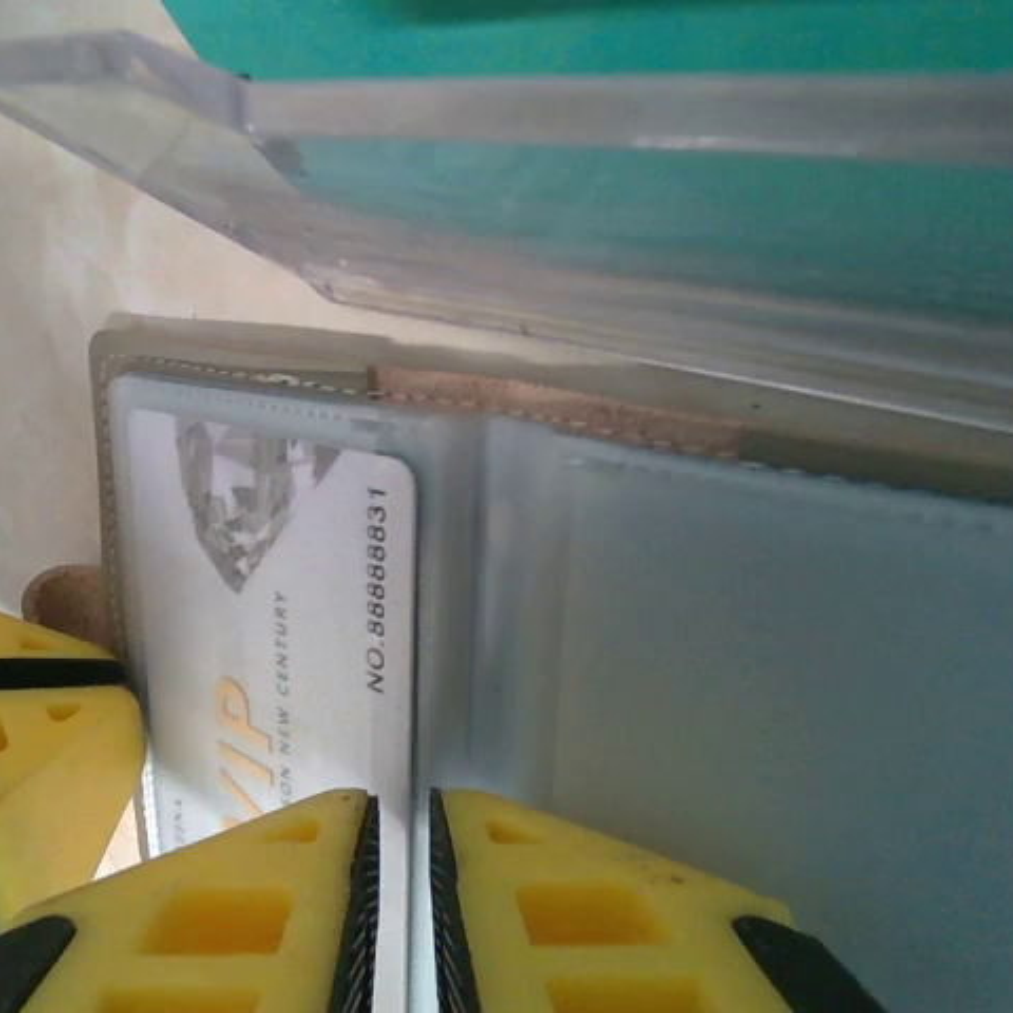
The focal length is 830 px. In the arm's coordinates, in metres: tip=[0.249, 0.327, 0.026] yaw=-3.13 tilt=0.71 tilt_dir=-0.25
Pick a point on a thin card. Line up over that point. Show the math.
Thin card: at (271, 575)
Where the gripper would land: (430, 810)
Offset right in the image ≈ -0.026 m
Offset up in the image ≈ 0.023 m
Image right, in the arm's axes = (cos(yaw), sin(yaw)) = (cos(-3.13), sin(-3.13)) = (-1.000, -0.012)
Image up, in the arm's axes = (-sin(yaw), cos(yaw)) = (0.012, -1.000)
Move = offset right × image right + offset up × image up = -0.026 × (-1.000, -0.012) + 0.023 × (0.012, -1.000) = (0.026, -0.023) m
New position = tip + move = (0.249, 0.327) + (0.026, -0.023) = (0.275, 0.304) m
Distance to move = √(0.026² + (-0.023)²) = 0.035 m
Lined up to begin with (within 0.02 m)? 0.035 ≥ 0.02, so no
